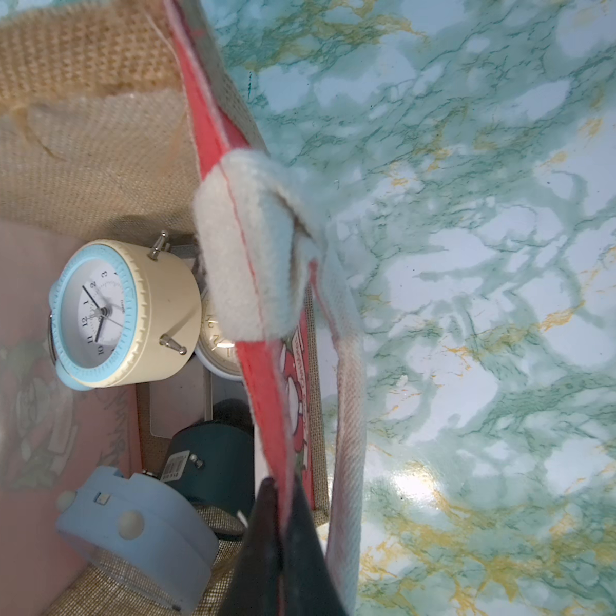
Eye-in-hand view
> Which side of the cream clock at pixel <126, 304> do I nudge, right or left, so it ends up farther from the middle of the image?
right
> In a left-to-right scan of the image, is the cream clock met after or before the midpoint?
before
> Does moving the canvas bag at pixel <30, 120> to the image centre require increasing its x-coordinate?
yes
